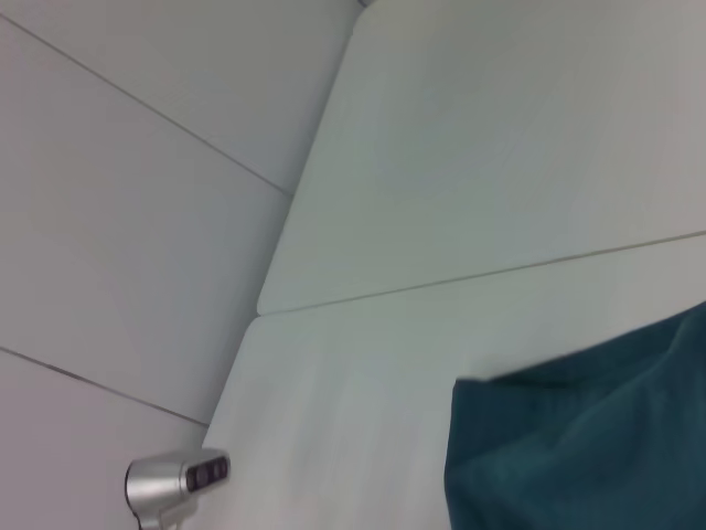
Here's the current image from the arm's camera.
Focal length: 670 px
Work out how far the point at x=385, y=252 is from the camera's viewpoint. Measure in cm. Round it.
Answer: Approximately 78 centimeters
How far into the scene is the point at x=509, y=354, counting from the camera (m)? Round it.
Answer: Approximately 0.55 meters
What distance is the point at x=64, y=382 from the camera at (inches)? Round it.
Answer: Approximately 34 inches
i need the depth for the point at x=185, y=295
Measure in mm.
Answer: Approximately 970 millimeters
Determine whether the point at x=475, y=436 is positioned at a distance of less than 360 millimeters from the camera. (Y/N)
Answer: N
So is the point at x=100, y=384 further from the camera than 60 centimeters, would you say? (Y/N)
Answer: Y
